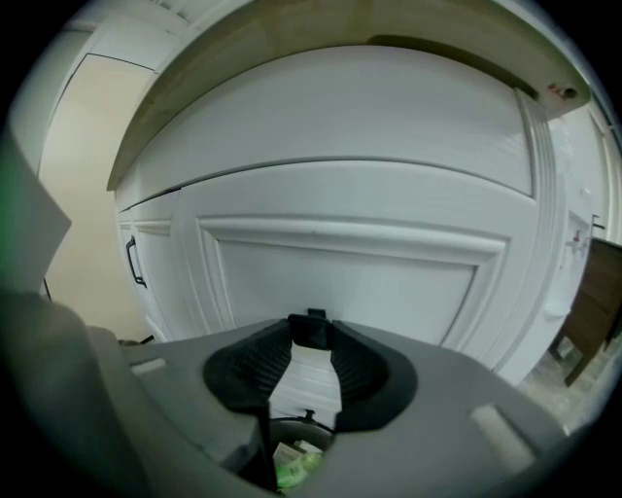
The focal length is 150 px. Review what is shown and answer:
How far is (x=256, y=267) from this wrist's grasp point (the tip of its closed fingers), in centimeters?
5.2

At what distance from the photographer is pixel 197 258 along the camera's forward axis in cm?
11.9

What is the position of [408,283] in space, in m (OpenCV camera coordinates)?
(0.054, 0.020, 0.073)

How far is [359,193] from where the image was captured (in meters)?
0.070

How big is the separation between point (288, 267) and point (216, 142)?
0.355 feet

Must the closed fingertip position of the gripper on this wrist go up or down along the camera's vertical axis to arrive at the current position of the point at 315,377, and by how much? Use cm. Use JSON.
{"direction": "down", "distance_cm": 7.2}

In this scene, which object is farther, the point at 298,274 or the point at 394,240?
the point at 298,274

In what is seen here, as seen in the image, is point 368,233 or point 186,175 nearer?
point 368,233

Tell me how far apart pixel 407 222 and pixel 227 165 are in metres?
0.118

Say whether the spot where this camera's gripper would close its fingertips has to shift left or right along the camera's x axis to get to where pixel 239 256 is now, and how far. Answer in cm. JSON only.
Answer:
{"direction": "left", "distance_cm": 4.7}

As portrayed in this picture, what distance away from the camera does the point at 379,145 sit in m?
0.061

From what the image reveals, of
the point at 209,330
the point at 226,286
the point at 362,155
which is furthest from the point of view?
the point at 209,330

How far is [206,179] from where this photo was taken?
0.097 meters

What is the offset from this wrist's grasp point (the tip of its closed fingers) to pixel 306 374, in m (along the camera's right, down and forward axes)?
(0.001, 0.070, 0.011)

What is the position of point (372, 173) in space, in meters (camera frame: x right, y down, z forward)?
(0.030, -0.037, 0.065)

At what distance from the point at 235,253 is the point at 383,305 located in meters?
0.106

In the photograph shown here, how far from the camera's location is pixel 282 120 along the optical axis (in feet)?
0.228

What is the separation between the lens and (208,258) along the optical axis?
11.3 centimetres

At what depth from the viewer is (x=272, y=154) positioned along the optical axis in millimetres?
77

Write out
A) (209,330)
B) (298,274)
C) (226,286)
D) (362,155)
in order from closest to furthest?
1. (362,155)
2. (298,274)
3. (226,286)
4. (209,330)

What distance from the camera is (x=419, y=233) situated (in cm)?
6.5

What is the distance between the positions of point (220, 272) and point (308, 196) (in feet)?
0.319

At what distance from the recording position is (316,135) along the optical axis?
68 millimetres

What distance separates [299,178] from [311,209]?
1.8 centimetres

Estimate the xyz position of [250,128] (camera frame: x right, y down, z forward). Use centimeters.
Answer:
(-4.0, -7.7, 7.6)

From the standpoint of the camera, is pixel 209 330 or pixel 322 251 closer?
pixel 322 251
